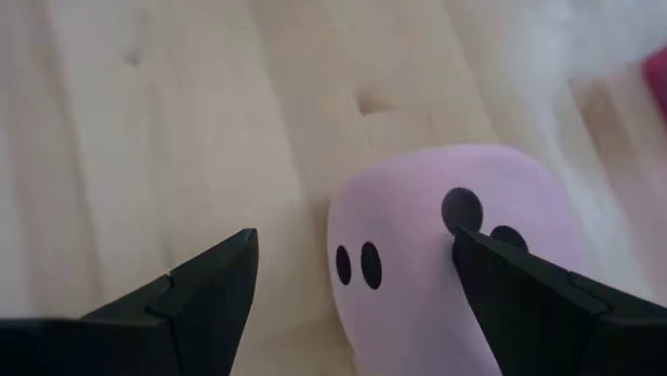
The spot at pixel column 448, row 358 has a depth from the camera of 11.8 centimeters.
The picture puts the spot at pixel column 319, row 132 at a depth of 18.4 centimeters.
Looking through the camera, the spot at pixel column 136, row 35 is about 16.5 centimeters away.
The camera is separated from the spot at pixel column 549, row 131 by 24.7 centimeters.
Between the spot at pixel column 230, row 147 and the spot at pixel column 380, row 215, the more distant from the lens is the spot at pixel column 230, row 147.
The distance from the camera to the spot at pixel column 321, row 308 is 15.9 centimeters.
